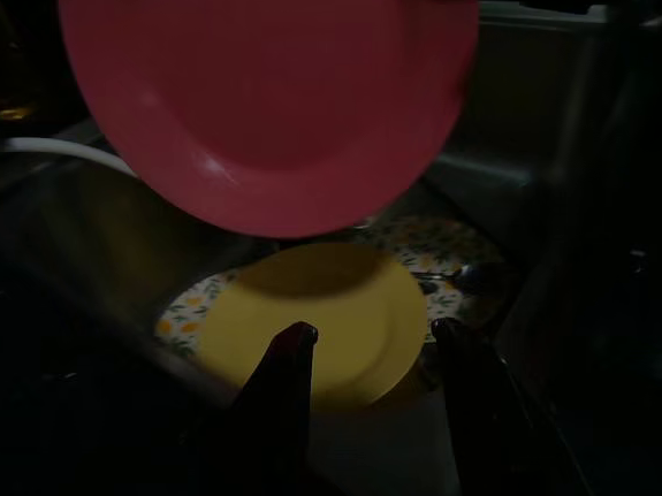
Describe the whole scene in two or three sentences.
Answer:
In a dimly lit view of what looks like a sink, a red plate is close to the camera at the top. Below it are a yellow plate, patterned dishware and a spoon. Two dark gripper fingers reach in from the bottom.
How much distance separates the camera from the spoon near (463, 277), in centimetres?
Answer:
48 centimetres
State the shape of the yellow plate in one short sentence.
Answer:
The yellow plate is round.
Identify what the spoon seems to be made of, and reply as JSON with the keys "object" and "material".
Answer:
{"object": "spoon", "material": "metal"}
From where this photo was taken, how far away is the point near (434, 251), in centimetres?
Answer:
52 centimetres
